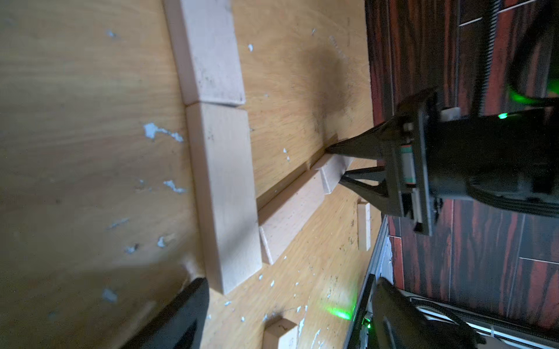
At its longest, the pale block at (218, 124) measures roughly 89 mm.
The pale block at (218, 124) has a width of 31 mm.
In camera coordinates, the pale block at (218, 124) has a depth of 96 mm.
